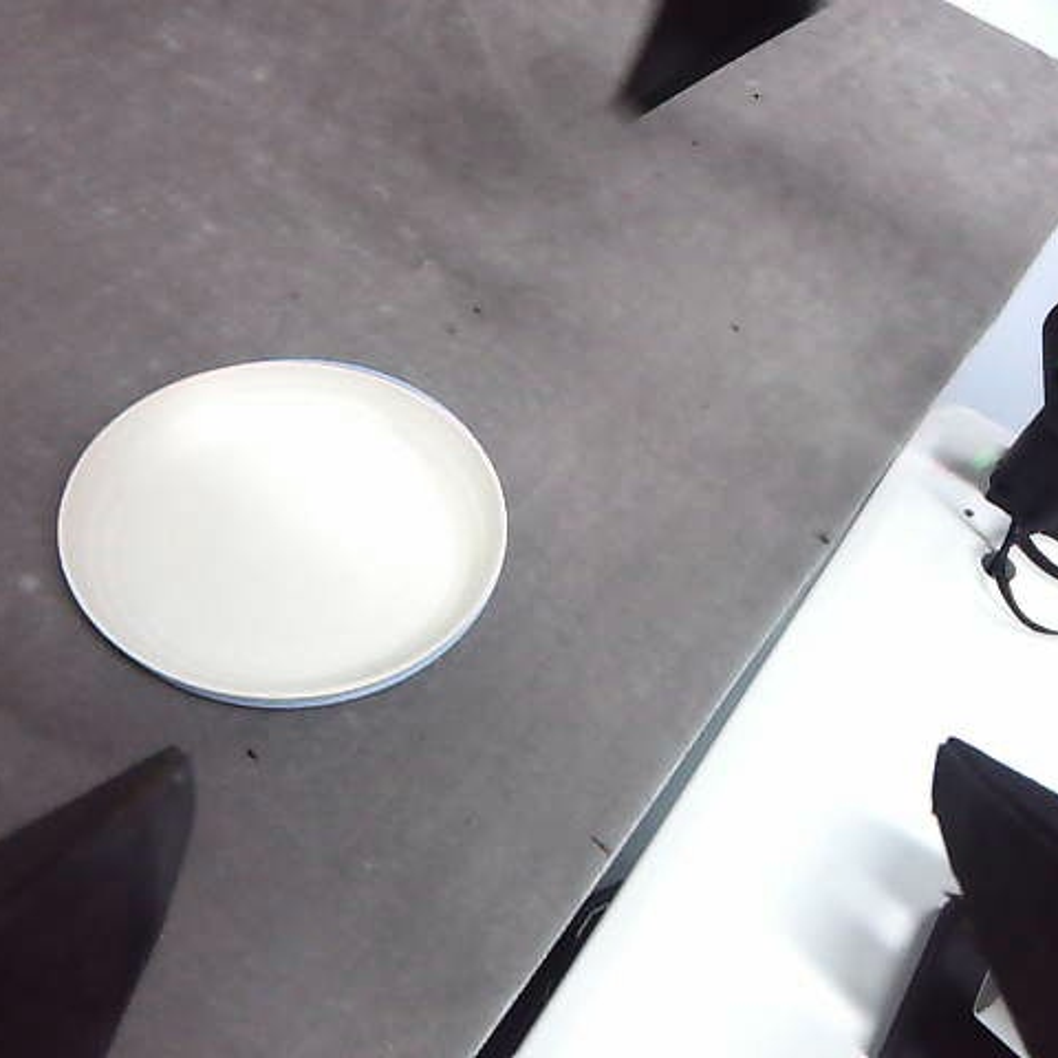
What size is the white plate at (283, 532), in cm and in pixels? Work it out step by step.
Actual size ≈ 21.3 cm
Edge pixels: (56, 534), (505, 534)
Size in the image = 505 − 56 = 449 px
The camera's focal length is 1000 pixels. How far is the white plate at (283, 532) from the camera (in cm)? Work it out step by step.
Distance from the camera = focal length × actual size ÷ size in the image = 1000 × 21.3 ÷ 449 = 47.4 cm
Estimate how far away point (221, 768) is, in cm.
43.7
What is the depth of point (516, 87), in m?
0.742
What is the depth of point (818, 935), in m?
0.443
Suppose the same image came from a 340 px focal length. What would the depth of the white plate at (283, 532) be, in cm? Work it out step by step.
Distance from the camera = focal length × actual size ÷ size in the image = 340 × 21.3 ÷ 449 = 16.1 cm
